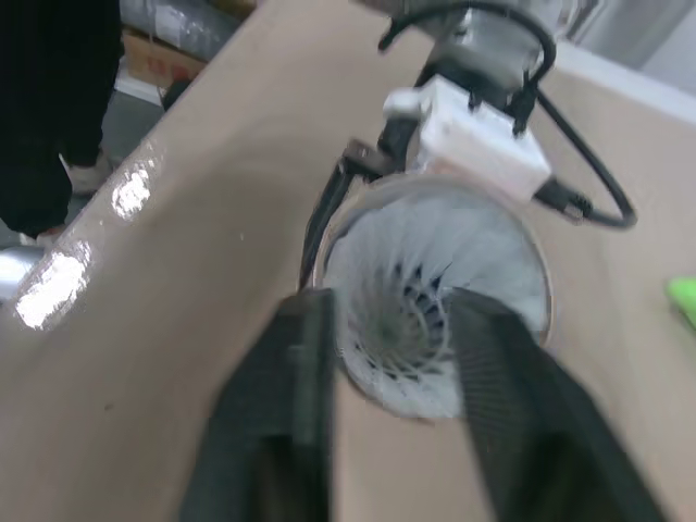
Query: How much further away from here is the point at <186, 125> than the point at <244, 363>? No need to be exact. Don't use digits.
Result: twenty-five centimetres
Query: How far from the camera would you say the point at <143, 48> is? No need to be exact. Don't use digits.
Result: one hundred eleven centimetres
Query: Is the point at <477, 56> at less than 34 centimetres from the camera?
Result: yes
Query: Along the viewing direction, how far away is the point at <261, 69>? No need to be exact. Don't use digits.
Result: thirty-eight centimetres
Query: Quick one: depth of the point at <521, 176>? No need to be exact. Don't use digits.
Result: fifteen centimetres
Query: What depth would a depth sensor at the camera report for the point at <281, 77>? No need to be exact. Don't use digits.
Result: thirty-eight centimetres
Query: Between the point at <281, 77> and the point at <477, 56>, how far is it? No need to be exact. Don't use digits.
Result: twenty-four centimetres
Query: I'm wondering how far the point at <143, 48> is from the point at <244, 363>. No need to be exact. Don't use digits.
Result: one hundred thirty centimetres
